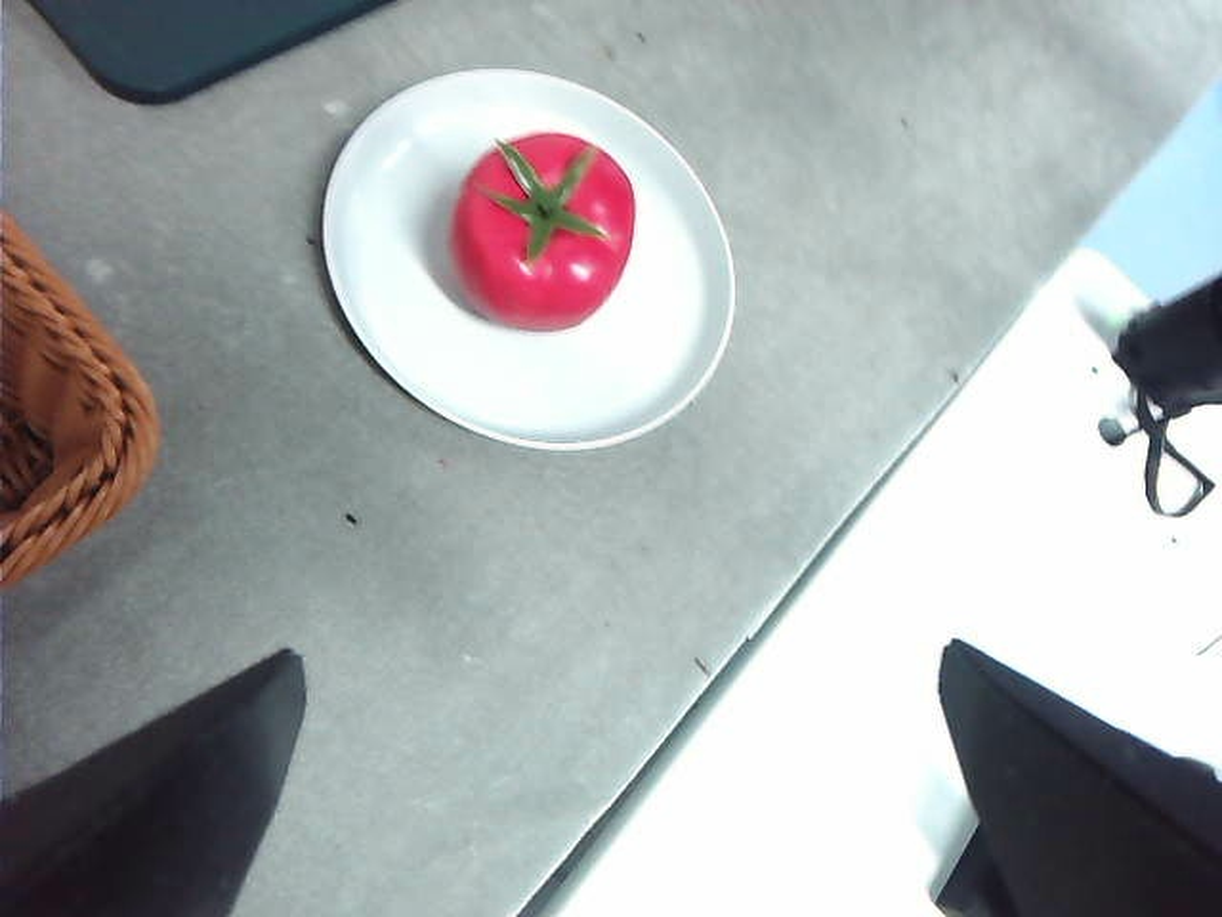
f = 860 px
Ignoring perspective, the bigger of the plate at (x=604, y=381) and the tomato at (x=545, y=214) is the plate.
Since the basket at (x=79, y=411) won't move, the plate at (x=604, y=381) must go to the left in the image to meet it.
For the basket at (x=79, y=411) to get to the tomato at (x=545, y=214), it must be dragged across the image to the right.
